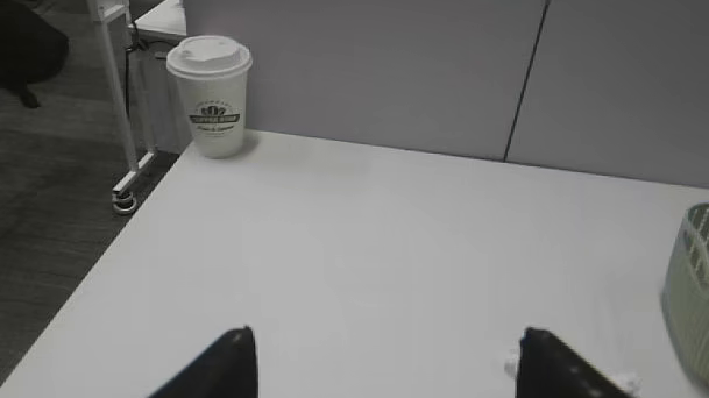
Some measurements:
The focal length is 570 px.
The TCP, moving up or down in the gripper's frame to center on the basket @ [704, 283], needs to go 5.5 inches down.
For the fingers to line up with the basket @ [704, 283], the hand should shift 10.4 inches to the right.
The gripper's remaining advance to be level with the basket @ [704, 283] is 12.7 inches.
